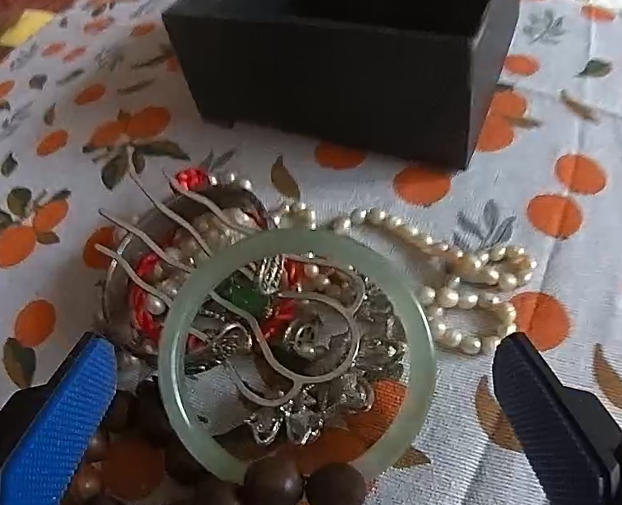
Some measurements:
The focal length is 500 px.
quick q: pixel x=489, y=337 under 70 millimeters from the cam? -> no
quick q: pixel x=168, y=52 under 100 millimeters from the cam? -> no
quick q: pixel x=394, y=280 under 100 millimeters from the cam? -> no
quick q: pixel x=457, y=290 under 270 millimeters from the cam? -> yes
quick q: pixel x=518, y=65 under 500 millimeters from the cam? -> yes
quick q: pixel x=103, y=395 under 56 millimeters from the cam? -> no
